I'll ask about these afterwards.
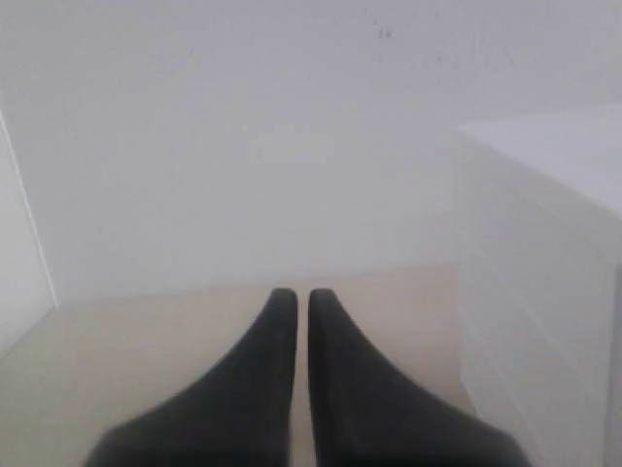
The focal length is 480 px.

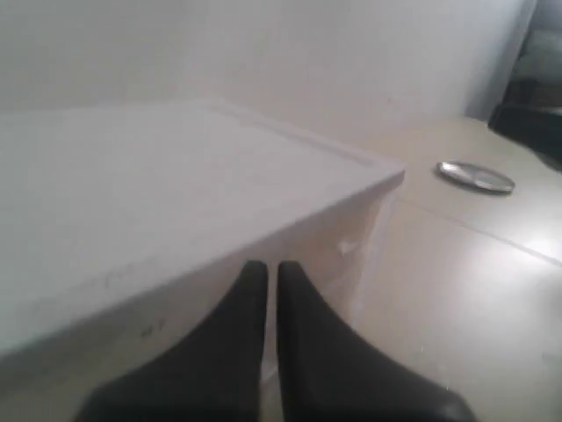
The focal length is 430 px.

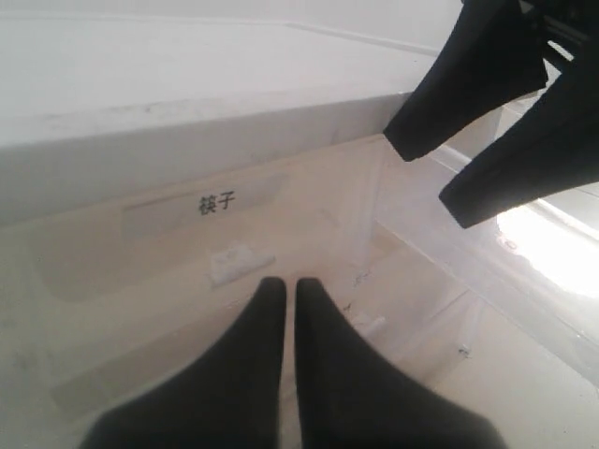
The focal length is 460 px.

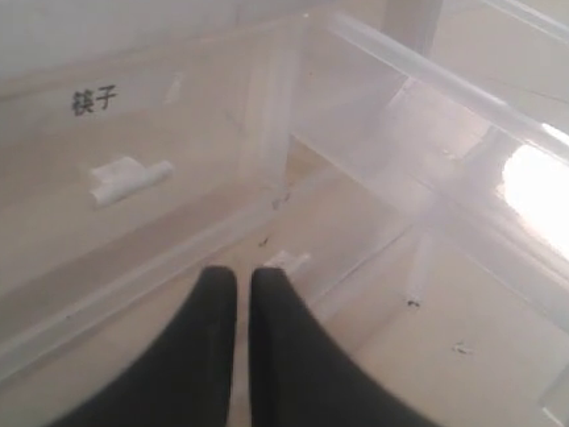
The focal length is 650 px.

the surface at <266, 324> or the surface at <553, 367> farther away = surface at <553, 367>
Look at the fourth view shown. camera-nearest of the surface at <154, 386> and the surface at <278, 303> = surface at <154, 386>
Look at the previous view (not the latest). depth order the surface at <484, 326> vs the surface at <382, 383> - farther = surface at <484, 326>
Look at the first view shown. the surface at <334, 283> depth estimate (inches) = 24.7
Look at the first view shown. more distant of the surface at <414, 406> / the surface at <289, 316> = surface at <289, 316>
